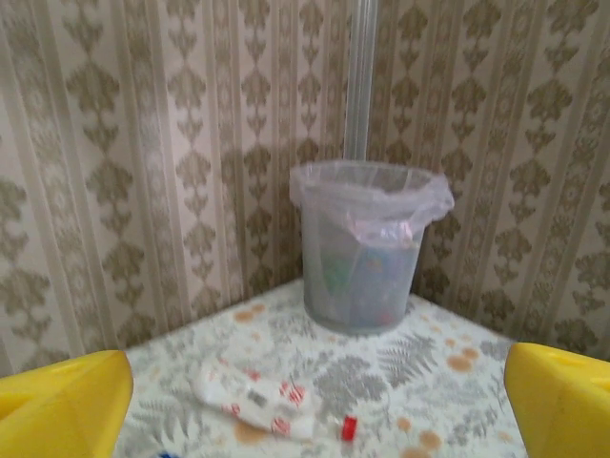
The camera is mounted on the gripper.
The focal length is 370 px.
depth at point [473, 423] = 0.525 m
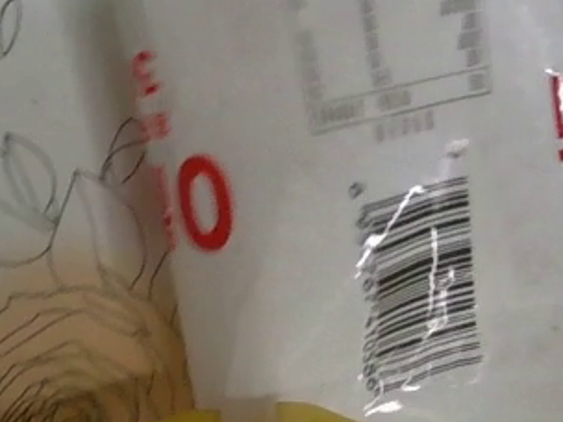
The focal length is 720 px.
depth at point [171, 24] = 0.090 m
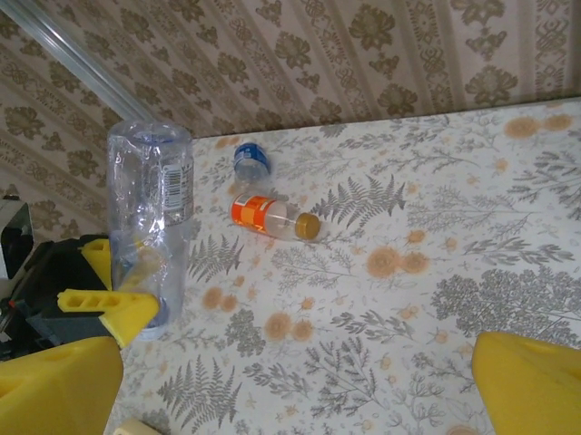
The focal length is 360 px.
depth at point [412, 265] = 0.454 m
